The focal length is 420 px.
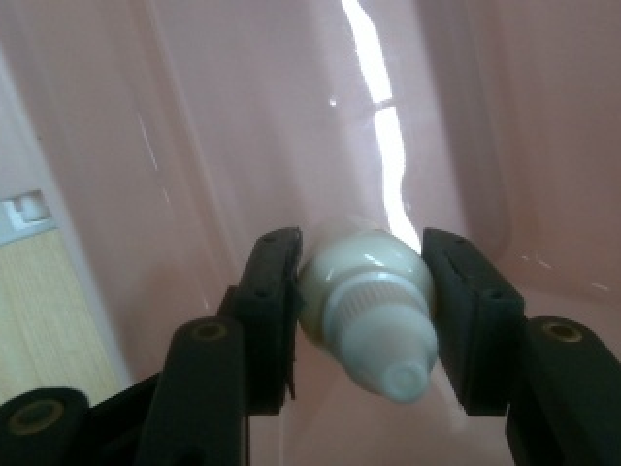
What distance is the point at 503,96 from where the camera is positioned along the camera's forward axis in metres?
0.204

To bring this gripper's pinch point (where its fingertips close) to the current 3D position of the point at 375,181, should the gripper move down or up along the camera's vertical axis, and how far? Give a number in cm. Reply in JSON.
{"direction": "up", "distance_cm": 3.2}

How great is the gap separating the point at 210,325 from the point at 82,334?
0.579ft

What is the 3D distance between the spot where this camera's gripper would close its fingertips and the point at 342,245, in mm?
26

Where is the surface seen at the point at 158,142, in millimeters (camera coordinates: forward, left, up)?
(195, 70, 42)

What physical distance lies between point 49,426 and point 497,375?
0.070 meters

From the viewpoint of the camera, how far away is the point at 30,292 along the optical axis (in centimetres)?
20.7

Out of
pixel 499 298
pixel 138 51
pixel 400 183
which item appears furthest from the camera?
pixel 400 183

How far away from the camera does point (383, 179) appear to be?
0.211 meters

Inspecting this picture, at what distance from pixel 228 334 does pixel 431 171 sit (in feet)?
0.556

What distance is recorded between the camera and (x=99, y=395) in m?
0.220

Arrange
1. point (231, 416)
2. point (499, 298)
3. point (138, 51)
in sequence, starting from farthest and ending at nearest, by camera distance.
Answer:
point (138, 51), point (499, 298), point (231, 416)

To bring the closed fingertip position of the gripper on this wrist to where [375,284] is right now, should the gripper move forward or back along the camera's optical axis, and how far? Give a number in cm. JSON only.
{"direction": "back", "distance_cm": 3.5}

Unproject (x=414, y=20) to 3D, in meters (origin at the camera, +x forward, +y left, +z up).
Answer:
(0.195, -0.049, 0.099)

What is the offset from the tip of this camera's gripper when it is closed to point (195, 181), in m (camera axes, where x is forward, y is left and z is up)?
(0.091, 0.066, 0.031)

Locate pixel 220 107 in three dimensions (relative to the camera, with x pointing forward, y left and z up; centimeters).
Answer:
(19.7, 4.2, 5.8)

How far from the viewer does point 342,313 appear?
3.00 inches

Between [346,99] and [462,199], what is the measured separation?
0.079 m

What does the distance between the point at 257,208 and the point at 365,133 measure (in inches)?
2.55

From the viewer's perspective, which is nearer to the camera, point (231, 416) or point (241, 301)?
point (231, 416)

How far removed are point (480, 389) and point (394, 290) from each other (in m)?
0.024

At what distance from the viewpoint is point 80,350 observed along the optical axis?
215 millimetres

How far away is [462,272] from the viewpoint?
81 millimetres

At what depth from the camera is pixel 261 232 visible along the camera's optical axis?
0.691 ft

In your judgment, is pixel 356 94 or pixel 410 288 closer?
pixel 410 288

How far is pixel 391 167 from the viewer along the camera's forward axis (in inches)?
8.27

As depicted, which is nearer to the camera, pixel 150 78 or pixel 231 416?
pixel 231 416
